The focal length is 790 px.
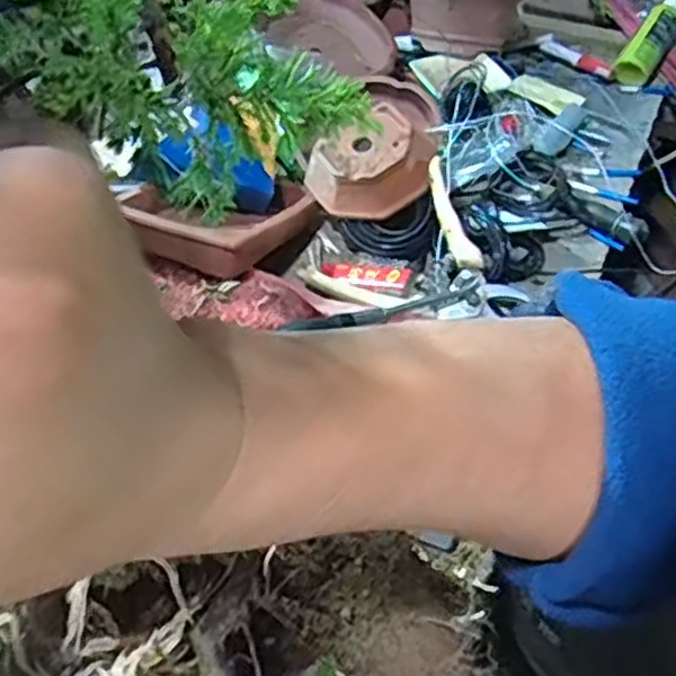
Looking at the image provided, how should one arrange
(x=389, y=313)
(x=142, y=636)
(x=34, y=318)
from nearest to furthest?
(x=34, y=318)
(x=142, y=636)
(x=389, y=313)

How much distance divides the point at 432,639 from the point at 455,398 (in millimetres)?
135

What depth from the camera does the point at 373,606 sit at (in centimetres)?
31.3

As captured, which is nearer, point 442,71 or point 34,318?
point 34,318

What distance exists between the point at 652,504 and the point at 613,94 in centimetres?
63.9

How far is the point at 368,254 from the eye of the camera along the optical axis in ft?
2.04

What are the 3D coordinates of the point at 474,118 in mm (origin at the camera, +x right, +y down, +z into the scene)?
(112, -179, 624)

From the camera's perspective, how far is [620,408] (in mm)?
227

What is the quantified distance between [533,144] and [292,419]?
0.56 metres

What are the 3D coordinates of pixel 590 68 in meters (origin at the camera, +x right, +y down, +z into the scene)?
(0.272, -0.290, 0.805)

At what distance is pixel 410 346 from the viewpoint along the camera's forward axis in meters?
0.22

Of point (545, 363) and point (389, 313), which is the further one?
point (389, 313)

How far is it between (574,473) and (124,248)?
148 millimetres

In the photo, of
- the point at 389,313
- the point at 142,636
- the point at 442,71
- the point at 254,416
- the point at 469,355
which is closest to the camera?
the point at 254,416

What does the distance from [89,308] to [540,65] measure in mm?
802

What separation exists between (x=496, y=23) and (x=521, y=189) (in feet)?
0.70

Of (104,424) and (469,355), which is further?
(469,355)

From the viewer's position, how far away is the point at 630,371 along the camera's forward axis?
0.23 metres

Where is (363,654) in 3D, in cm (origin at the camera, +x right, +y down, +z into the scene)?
(1.0, 11.4, 29.8)

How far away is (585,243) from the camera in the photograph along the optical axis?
63.1 cm

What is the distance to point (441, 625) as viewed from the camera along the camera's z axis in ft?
1.02

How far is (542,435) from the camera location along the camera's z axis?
22.3 centimetres

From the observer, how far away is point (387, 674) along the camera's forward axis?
298mm
